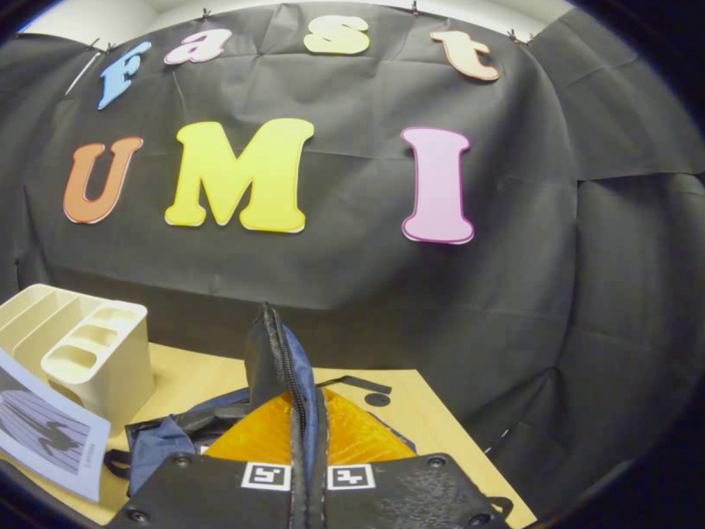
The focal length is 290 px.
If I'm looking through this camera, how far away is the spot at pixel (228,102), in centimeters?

59.5 centimeters or so.

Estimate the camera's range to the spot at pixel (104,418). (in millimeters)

The spot at pixel (104,418) sits about 213 millimeters away.

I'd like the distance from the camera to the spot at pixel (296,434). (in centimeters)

Somewhere near 8.5 centimeters.

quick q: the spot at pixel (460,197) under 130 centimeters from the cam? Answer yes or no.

Yes

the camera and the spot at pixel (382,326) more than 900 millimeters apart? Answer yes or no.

No

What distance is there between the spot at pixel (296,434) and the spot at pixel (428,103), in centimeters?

I get 77.7 centimeters.

